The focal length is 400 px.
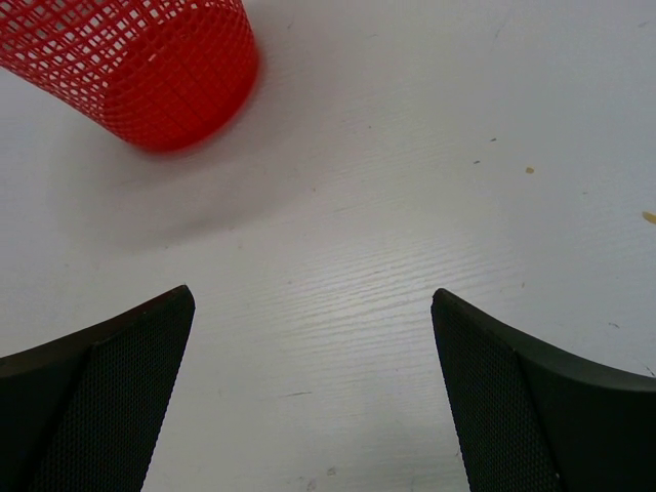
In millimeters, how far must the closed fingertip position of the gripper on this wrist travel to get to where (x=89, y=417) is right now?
80

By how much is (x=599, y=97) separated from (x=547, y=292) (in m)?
0.151

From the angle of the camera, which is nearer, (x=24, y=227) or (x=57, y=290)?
(x=57, y=290)

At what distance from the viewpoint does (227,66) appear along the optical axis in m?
0.353

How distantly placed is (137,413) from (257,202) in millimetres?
249

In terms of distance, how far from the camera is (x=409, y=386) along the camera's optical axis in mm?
252

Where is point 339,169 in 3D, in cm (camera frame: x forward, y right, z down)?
(32.8, 0.9, -6.7)

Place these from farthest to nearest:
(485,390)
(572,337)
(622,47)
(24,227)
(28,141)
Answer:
(28,141), (24,227), (622,47), (572,337), (485,390)

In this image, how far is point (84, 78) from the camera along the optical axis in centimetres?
31.1

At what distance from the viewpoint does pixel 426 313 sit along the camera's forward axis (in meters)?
0.265

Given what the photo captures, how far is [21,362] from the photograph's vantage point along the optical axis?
79 mm

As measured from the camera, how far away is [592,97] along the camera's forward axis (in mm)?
285

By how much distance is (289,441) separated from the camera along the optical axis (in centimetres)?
26.1

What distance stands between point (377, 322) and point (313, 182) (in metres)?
0.129

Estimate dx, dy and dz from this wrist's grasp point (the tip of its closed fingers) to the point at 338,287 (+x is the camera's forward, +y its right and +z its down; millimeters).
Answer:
(141, 14, 9)

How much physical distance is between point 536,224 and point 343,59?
230mm

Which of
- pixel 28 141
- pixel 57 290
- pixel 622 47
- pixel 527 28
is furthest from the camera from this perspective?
pixel 28 141

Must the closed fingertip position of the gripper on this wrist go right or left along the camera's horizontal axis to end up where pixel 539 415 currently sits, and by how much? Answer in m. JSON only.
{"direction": "right", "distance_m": 0.045}

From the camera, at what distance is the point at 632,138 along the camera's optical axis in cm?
26.5

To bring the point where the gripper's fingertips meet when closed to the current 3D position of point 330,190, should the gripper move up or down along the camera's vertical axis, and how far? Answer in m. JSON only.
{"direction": "up", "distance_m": 0.067}

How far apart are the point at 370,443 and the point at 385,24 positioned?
357mm

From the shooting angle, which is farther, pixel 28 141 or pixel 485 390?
pixel 28 141

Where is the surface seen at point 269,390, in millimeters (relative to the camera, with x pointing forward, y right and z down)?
(278, -41, 96)

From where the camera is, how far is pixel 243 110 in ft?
1.274

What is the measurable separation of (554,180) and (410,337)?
145 mm

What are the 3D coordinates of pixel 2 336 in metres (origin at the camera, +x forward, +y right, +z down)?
(0.374, -0.307, 0.080)

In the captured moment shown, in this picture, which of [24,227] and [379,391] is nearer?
[379,391]
